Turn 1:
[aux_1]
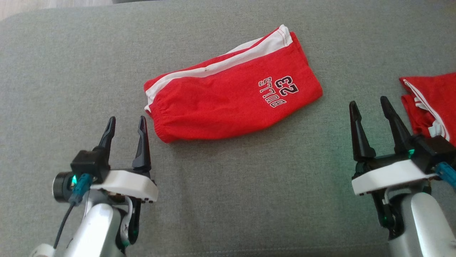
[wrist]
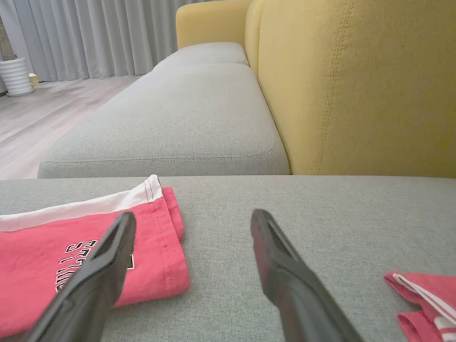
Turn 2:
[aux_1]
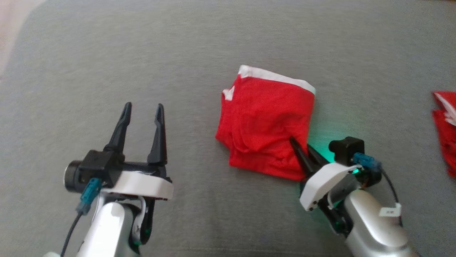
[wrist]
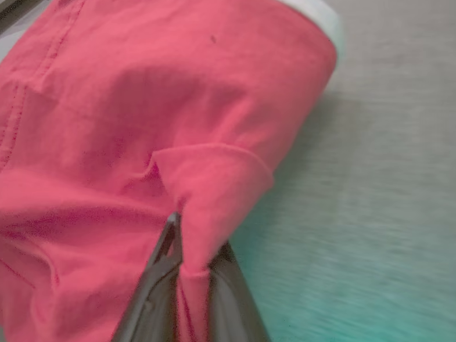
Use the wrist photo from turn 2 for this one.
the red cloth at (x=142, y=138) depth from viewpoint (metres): 0.10
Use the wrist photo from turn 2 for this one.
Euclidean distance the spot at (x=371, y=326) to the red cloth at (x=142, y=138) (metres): 0.09
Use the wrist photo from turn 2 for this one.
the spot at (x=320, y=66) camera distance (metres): 0.11
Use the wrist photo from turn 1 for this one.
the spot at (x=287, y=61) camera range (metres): 0.71
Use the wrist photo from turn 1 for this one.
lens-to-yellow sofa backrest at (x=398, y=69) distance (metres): 0.45
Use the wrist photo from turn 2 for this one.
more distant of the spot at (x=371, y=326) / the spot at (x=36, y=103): spot at (x=36, y=103)
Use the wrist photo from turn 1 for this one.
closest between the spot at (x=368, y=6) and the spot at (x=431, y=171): spot at (x=368, y=6)
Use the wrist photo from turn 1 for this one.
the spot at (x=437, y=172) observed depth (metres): 0.52
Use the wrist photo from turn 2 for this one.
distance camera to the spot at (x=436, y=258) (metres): 0.09
